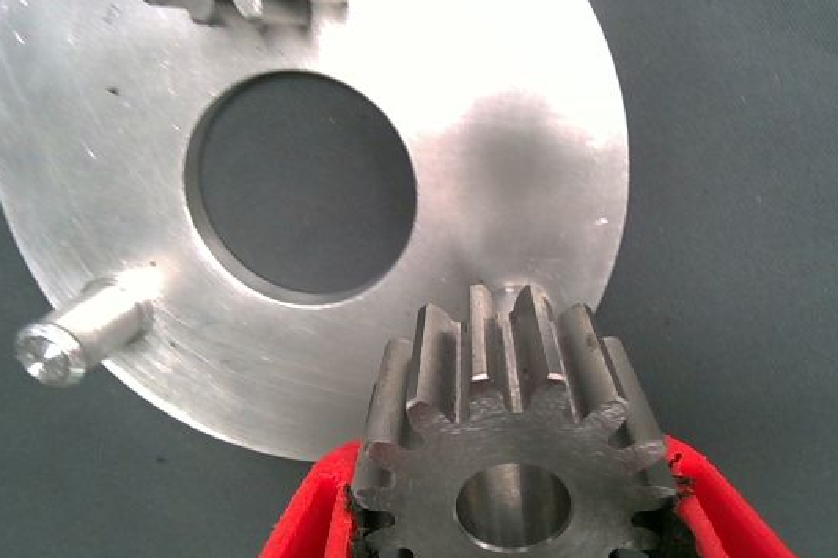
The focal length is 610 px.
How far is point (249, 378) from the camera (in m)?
0.147
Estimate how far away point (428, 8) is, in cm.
11.1
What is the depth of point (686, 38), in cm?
11.6
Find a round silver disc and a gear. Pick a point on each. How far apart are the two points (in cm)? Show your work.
Round silver disc: pixel (467, 33), depth ≈ 11.3 cm
Gear: pixel (513, 461), depth ≈ 7.6 cm
Offset in the image plane ≈ 7.1 cm
Depth offset = 11.3 - 7.6 = 3.7 cm
Total distance = √(offset in the image plane² + depth offset²) = √(7.1² + 3.7²) = 8.0 cm
